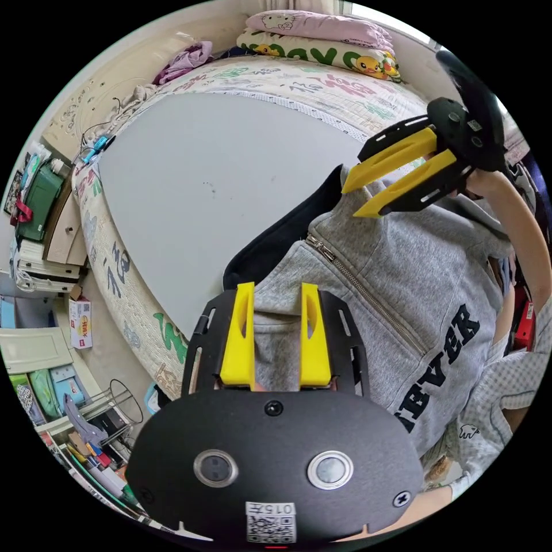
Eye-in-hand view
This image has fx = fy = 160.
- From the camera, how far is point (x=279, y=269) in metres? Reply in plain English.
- Along the camera's viewing axis, point (x=279, y=269) is 0.185 m out.
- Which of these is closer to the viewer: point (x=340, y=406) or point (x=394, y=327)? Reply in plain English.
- Of the two, point (x=340, y=406) and point (x=394, y=327), the one nearest the camera is point (x=340, y=406).
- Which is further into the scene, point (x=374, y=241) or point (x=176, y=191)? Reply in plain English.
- Checking point (x=374, y=241) against point (x=176, y=191), the farther from the camera turns out to be point (x=176, y=191).
